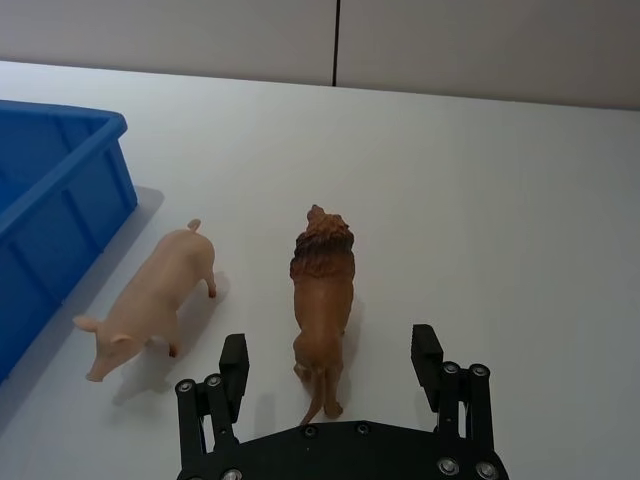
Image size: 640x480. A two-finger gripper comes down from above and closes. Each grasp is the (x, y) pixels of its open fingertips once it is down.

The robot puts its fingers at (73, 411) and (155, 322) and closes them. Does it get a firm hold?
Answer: No

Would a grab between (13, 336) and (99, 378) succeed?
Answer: No

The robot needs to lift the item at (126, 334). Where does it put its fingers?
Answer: [[80, 335], [166, 384]]

